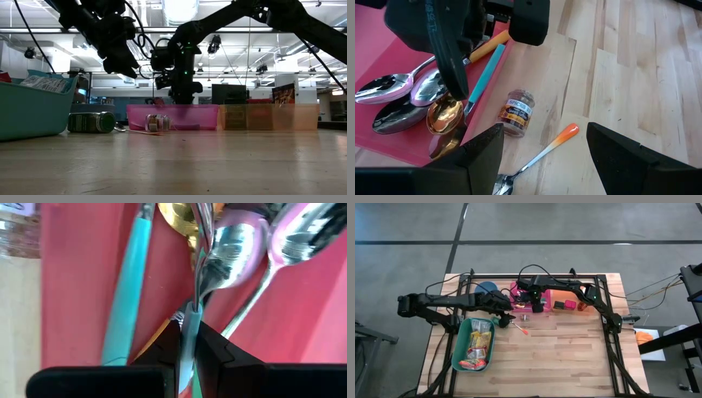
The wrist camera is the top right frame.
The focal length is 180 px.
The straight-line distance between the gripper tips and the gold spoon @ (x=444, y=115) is 5.9 in.
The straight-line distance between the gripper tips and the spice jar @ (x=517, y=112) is 4.3 in.
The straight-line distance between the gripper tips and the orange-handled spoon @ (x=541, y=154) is 5.5 in.
